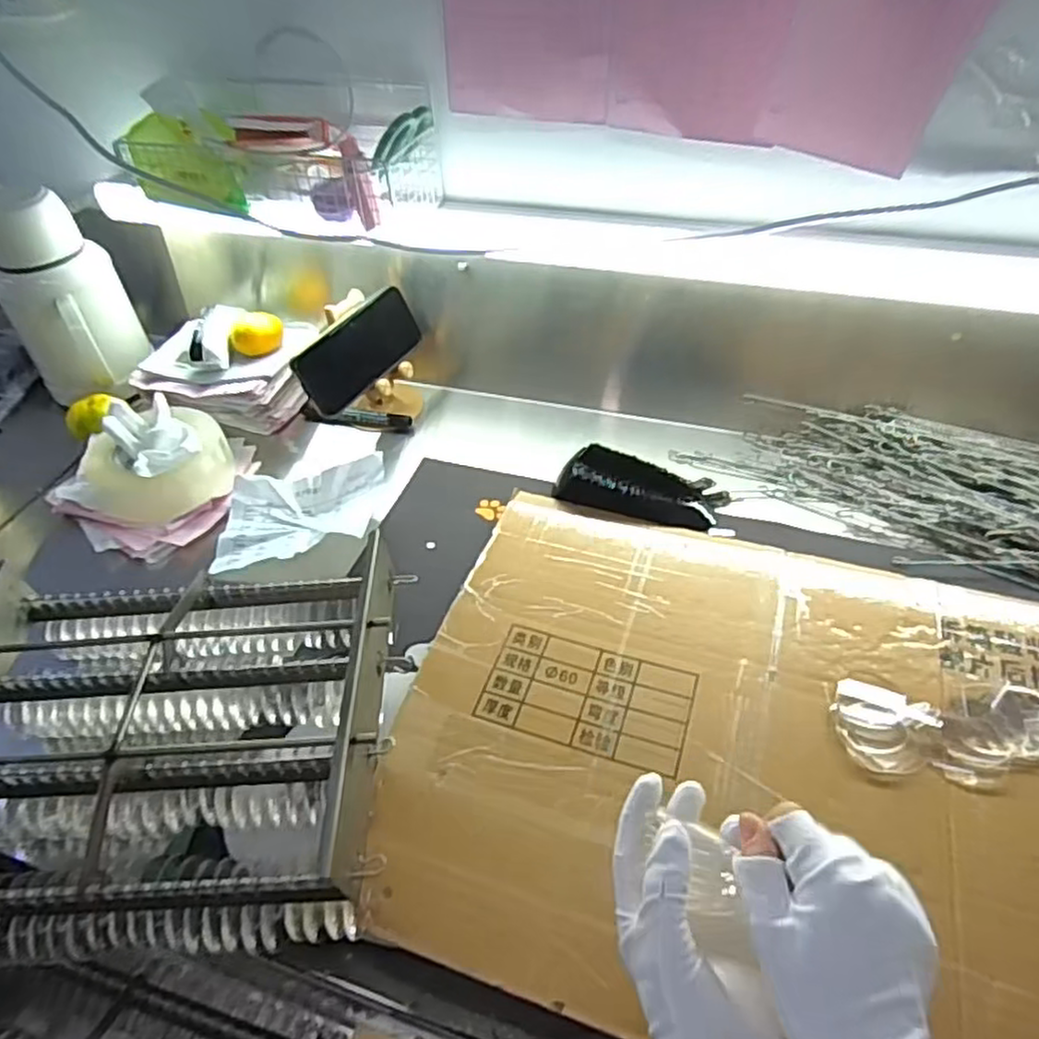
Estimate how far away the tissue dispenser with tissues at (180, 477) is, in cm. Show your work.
Edges: (78, 467), (235, 467)
True size ~ 16.5 cm
Apparent size = 235 - 78 = 157 px
Focal length ~ 710 px
Depth = focal length * true size / apparent size = 710 * 16.5 / 157 = 74.6 cm
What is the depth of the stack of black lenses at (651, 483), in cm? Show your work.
Edges: (560, 472), (716, 521)
True size ~ 15.9 cm
Apparent size = sqrt((716 - 560)**2 + (521 - 472)**2) = 164 px
Depth = focal length * true size / apparent size = 710 * 15.9 / 164 = 68.8 cm
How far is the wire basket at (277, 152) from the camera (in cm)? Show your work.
Edges: (113, 148), (439, 162)
True size ~ 32.3 cm
Apparent size = sqrt((439 - 113)**2 + (162 - 148)**2) = 326 px
Depth = focal length * true size / apparent size = 710 * 32.3 / 326 = 70.3 cm
